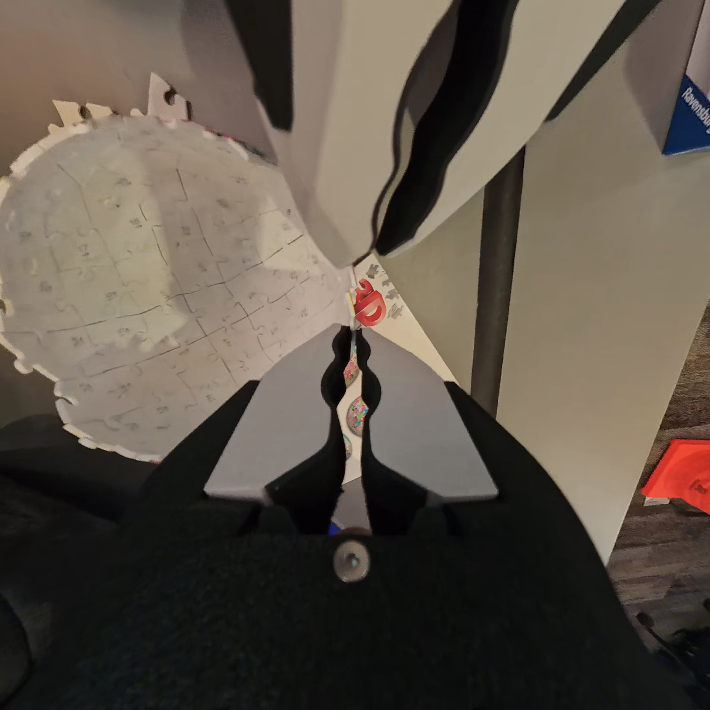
Q: The point at (598,259) farther than the half-built ball at (154,292) by?
A: 0.046 meters
Q: What's the depth to the point at (74,555)?
A: 0.251 meters
Q: what is distance of the point at (675,586) to the camera
A: 1.649 meters
Q: Let me know the depth of the point at (506,336).
A: 0.225 meters
Q: I need to know if the point at (678,466) is closer than 0.5 meters to the camera. Answer yes or no.
A: No
Q: Is the gap between the camera and the point at (516,446) smaller than 0.14 meters? Answer yes or no.
A: Yes
